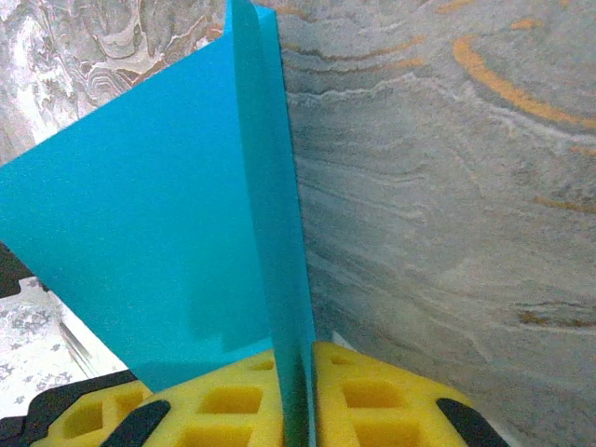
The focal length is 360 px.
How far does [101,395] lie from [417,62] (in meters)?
0.128

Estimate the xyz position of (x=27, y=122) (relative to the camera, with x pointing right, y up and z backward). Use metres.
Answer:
(-0.238, 0.089, -0.315)

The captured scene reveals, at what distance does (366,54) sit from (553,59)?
33mm

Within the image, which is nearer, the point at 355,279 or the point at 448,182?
the point at 448,182

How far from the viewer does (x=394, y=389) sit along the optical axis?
71mm

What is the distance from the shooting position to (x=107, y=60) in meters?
0.162

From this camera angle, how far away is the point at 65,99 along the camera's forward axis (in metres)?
0.221

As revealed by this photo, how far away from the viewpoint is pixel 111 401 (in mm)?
112

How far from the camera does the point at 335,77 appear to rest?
0.264 feet

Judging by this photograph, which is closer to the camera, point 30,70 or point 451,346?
point 451,346

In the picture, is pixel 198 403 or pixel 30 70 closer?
pixel 198 403

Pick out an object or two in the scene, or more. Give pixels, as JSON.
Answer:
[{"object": "plane", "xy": [159, 252]}]

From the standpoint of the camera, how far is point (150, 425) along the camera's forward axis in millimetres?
57

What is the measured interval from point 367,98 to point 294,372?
0.192 feet

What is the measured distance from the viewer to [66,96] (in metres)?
0.218

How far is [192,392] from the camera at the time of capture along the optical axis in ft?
0.222

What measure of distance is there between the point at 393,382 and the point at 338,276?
1.29 inches

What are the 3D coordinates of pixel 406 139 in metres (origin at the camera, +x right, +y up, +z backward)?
(0.022, 0.017, -0.073)
